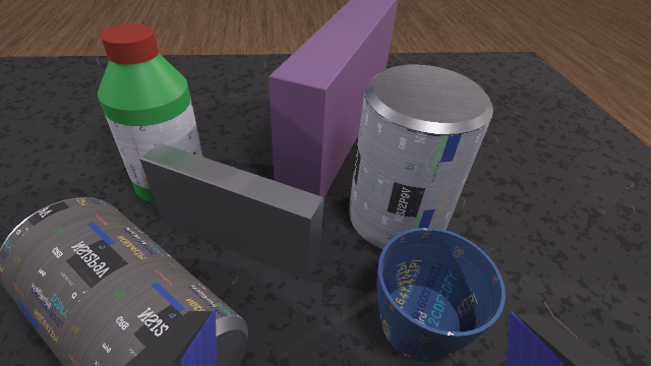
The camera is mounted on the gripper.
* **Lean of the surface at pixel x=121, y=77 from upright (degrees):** 33
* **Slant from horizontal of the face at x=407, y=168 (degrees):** 90
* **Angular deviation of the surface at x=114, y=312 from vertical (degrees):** 77
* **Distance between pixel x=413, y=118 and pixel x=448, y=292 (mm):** 113
